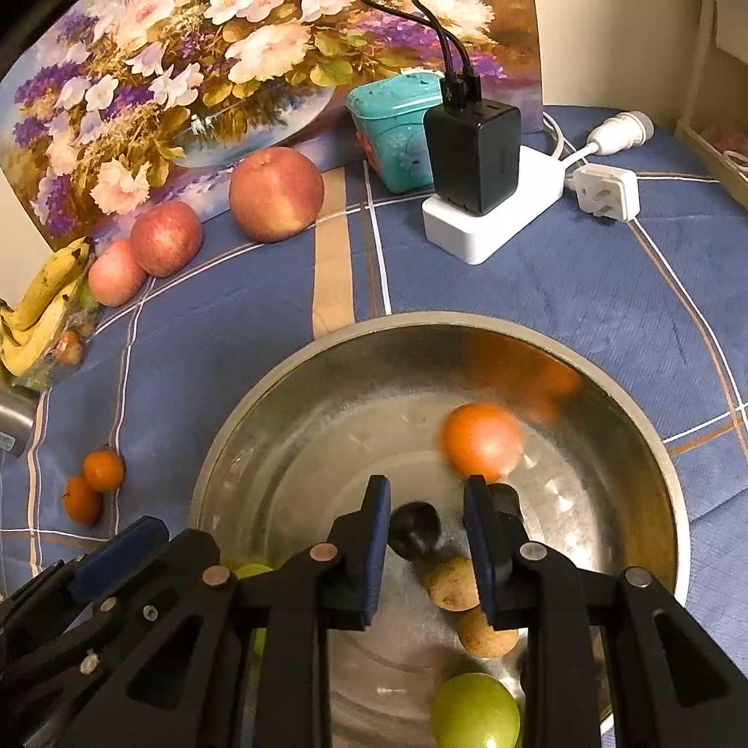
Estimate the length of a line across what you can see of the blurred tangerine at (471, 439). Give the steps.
Physical span ≈ 4.2 cm
Edges: (439, 436), (524, 446)
Apparent span = √((524 - 439)² + (446 - 436)²) = 86 px
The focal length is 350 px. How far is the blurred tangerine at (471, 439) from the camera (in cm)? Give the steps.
Depth = focal length · physical span / apparent span = 350 · 4.2 / 86 = 17.1 cm
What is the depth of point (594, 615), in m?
0.06
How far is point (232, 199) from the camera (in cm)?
20.8
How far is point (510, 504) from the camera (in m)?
0.14
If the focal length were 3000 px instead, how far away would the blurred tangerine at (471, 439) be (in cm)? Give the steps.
Depth = focal length · physical span / apparent span = 3000 · 4.2 / 86 = 146.5 cm
